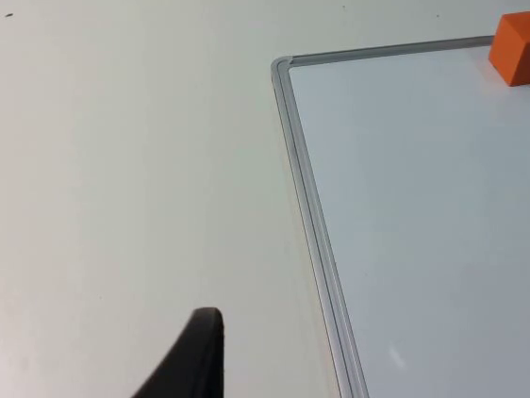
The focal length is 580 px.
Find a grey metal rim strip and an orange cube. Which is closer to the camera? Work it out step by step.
Grey metal rim strip: at (345, 356), depth: about 39.7 cm
Orange cube: at (519, 54), depth: about 54.1 cm
Compare the depths: 39.7 < 54.1
Answer: grey metal rim strip
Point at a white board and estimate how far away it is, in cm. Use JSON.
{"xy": [429, 153], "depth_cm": 51.6}
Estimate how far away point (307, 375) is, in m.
0.389
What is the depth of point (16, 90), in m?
0.604
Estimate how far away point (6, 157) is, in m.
0.536
